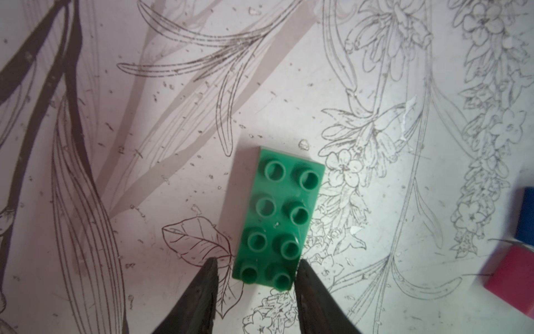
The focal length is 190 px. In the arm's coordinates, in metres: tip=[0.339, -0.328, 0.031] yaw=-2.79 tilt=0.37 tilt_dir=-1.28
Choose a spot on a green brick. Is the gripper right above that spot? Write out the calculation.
Green brick: at (288, 179)
Going straight down, the gripper lands at: (258, 269)
Offset right in the image ≈ 0.014 m
Offset up in the image ≈ 0.044 m
Image right, in the arm's axes = (cos(yaw), sin(yaw)) = (cos(-2.79), sin(-2.79)) = (-0.939, -0.344)
Image up, in the arm's axes = (-sin(yaw), cos(yaw)) = (0.344, -0.939)
Move = offset right × image right + offset up × image up = 0.014 × (-0.939, -0.344) + 0.044 × (0.344, -0.939) = (0.002, -0.046) m
Goal = tip + move = (0.339, -0.328) + (0.002, -0.046) = (0.341, -0.374) m
Distance to move = √(0.002² + (-0.046)²) = 0.046 m
Lined up (within 0.02 m)? 0.046 ≥ 0.02, so no
